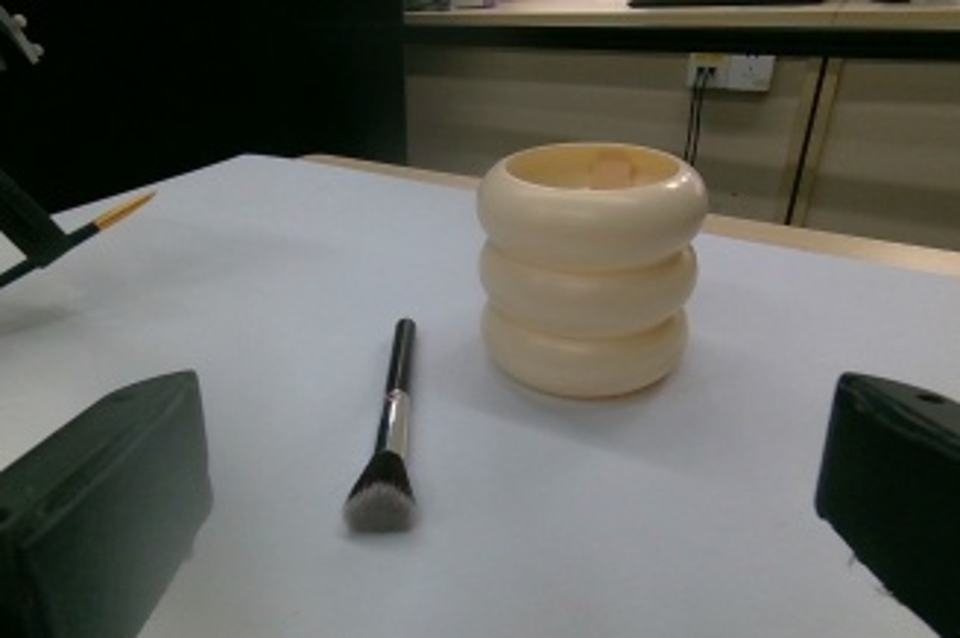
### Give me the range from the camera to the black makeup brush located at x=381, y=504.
Somewhere near 0.235m.

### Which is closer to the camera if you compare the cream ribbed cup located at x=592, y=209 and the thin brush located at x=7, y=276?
Should be the cream ribbed cup.

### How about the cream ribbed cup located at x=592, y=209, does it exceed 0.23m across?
Nope.

